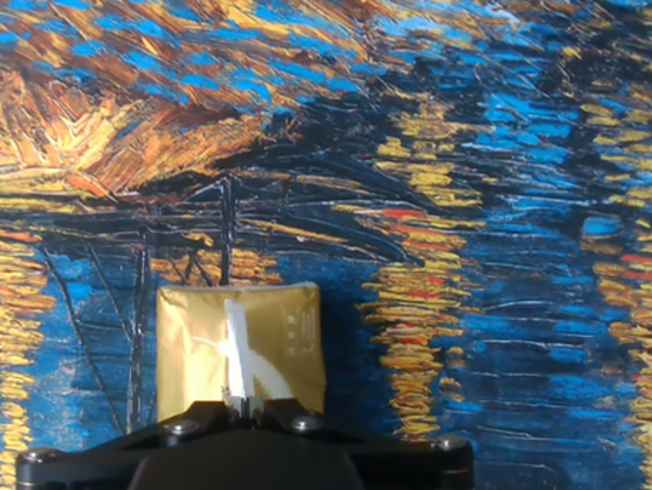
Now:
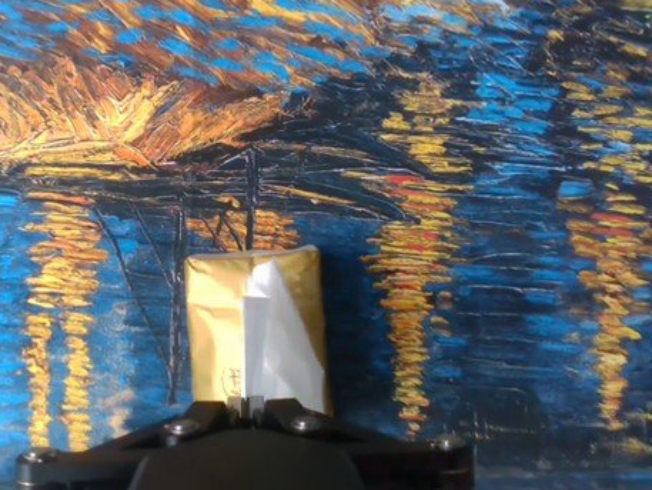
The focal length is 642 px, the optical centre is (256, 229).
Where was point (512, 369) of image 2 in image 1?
[537, 440]
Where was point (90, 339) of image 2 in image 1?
[31, 405]
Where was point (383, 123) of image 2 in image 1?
[378, 149]
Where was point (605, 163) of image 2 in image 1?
[634, 197]
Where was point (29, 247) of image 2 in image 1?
out of view
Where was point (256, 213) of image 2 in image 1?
[232, 253]
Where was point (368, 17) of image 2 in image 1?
[360, 31]
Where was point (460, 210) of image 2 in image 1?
[469, 250]
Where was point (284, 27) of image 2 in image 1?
[265, 41]
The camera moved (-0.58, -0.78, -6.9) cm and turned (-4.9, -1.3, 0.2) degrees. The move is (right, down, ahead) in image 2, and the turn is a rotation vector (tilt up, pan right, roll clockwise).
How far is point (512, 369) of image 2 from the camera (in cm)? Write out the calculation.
Same point in image 1: (537, 440)
Lens distortion: small
Corrected for the turn = (537, 440) rotated by (4.9, 1.3, -0.2) degrees = (548, 382)
Shift in x = 548 - 512 = 36 px
Pixels from centre = 548 - 256 = 292 px
Depth = (focal length * move right - pixels from centre * move ahead) / shift = (642 * (-0.58) - 292 * (-6.9)) / 36 = (-372.36 - (-2014.8)) / 36 = 1642.44 / 36 = 45.6 cm
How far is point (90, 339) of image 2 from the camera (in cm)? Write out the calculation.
Same point in image 1: (31, 405)
Lens distortion: small
Corrected for the turn = (31, 405) rotated by (4.9, 1.3, -0.2) degrees = (52, 347)
Shift in x = 52 - 90 = -38 px
Pixels from centre = 52 - 256 = -204 px
Depth = (focal length * move right - pixels from centre * move ahead) / shift = (642 * (-0.58) - (-204) * (-6.9)) / (-38) = (-372.36 - 1407.6) / (-38) = -1779.96 / (-38) = 46.8 cm
